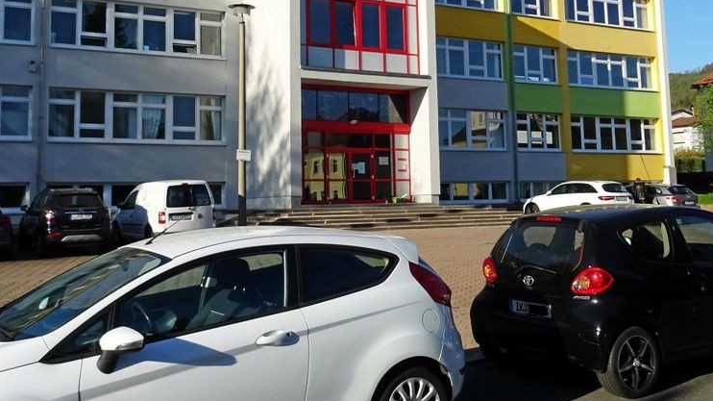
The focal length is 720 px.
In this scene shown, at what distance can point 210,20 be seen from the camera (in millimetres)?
26099

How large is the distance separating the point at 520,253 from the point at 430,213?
710 inches

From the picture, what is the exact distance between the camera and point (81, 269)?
4843mm

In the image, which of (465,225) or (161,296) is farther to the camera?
(465,225)

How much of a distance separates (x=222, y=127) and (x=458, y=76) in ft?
37.5

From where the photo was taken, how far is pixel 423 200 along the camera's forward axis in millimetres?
26399

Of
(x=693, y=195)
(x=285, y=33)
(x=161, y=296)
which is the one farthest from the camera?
(x=693, y=195)

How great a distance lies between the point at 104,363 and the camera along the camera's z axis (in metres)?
3.69

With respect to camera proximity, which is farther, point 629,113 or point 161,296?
point 629,113

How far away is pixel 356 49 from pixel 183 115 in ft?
21.8

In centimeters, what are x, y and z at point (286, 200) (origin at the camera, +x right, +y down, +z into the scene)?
(-232, 0, 2367)

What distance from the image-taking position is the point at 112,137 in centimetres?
2399

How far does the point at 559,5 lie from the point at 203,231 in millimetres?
33440

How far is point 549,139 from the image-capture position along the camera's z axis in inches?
1330

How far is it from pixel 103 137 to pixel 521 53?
19.5 m

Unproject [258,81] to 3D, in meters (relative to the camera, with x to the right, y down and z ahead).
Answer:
(-3.52, -4.25, 25.40)

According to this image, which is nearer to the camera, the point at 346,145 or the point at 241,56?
the point at 241,56

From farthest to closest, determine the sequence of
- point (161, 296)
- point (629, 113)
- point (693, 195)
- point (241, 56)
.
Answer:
point (629, 113) > point (693, 195) > point (241, 56) > point (161, 296)

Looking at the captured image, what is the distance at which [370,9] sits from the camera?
85.7 feet

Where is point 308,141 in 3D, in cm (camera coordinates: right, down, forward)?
(-173, -212, 2580)

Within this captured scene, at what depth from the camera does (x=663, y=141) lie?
3707cm

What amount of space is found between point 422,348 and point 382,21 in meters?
22.8

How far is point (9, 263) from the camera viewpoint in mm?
14839
